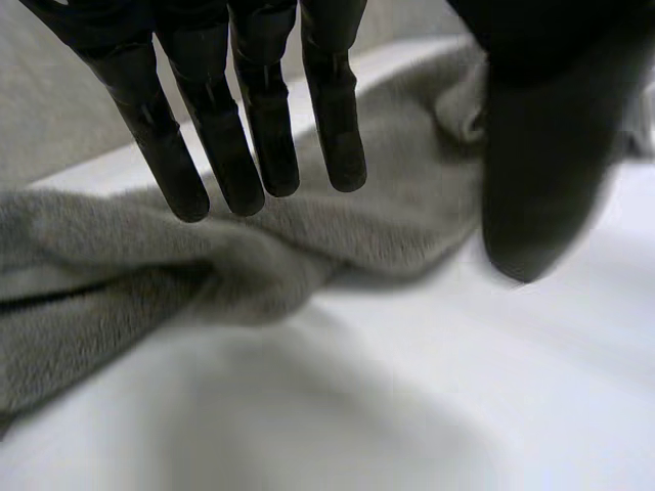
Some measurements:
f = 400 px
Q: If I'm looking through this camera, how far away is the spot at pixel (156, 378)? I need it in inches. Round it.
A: The camera is 9 in from the spot at pixel (156, 378).
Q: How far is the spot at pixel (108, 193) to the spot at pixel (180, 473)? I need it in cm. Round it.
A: It's about 41 cm.
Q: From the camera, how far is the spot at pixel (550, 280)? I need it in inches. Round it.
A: 9 in, roughly.
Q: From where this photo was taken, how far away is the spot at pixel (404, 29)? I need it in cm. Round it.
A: Roughly 101 cm from the viewpoint.
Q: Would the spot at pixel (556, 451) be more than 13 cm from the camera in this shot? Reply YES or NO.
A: YES
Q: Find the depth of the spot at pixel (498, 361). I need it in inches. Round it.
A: About 8 in.
